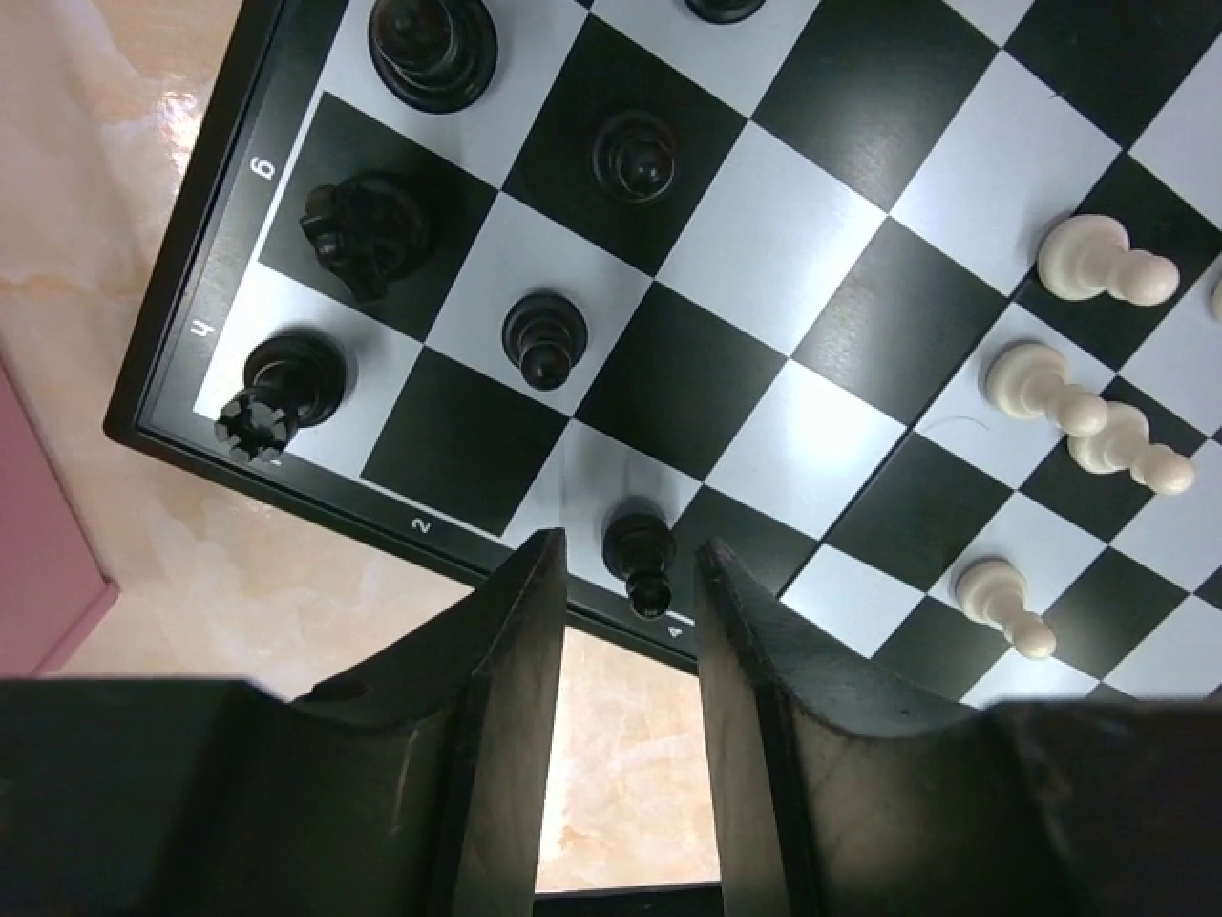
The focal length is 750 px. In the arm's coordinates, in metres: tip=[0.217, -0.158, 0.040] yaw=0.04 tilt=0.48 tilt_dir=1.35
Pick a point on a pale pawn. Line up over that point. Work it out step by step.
Pale pawn: at (1089, 258)
Going straight down, the gripper lands at: (621, 538)
Offset right in the picture ~ 0.085 m
Offset up in the picture ~ 0.056 m
Picture right, in the arm's axes = (cos(yaw), sin(yaw)) = (cos(0.04), sin(0.04)) = (0.999, 0.040)
Picture up, in the arm's axes = (-sin(yaw), cos(yaw)) = (-0.040, 0.999)
Move = offset right * picture right + offset up * picture up = 0.085 * (0.999, 0.040) + 0.056 * (-0.040, 0.999) = (0.083, 0.059) m
Target = tip + move = (0.217, -0.158) + (0.083, 0.059) = (0.300, -0.099) m
Distance to move = sqrt(0.083**2 + 0.059**2) = 0.102 m
Lined up before moving (within 0.02 m)? 0.102 >= 0.02, so no
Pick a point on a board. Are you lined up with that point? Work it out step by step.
Board: at (799, 316)
Going straight down, the gripper lands at: (621, 538)
Offset right in the picture ~ 0.035 m
Offset up in the picture ~ 0.045 m
Picture right, in the arm's axes = (cos(yaw), sin(yaw)) = (cos(0.04), sin(0.04)) = (0.999, 0.040)
Picture up, in the arm's axes = (-sin(yaw), cos(yaw)) = (-0.040, 0.999)
Move = offset right * picture right + offset up * picture up = 0.035 * (0.999, 0.040) + 0.045 * (-0.040, 0.999) = (0.033, 0.046) m
Target = tip + move = (0.217, -0.158) + (0.033, 0.046) = (0.250, -0.112) m
Distance to move = sqrt(0.033**2 + 0.046**2) = 0.057 m
Lined up (within 0.02 m)? 0.057 >= 0.02, so no
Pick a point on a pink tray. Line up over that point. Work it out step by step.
Pink tray: at (58, 593)
Going straight down, the gripper lands at: (621, 538)
Offset right in the picture ~ -0.118 m
Offset up in the picture ~ -0.008 m
Picture right, in the arm's axes = (cos(yaw), sin(yaw)) = (cos(0.04), sin(0.04)) = (0.999, 0.040)
Picture up, in the arm's axes = (-sin(yaw), cos(yaw)) = (-0.040, 0.999)
Move = offset right * picture right + offset up * picture up = -0.118 * (0.999, 0.040) + (-0.008) * (-0.040, 0.999) = (-0.118, -0.013) m
Target = tip + move = (0.217, -0.158) + (-0.118, -0.013) = (0.099, -0.171) m
Distance to move = sqrt((-0.118)**2 + (-0.013)**2) = 0.119 m
Lined up before moving (within 0.02 m)? 0.119 >= 0.02, so no
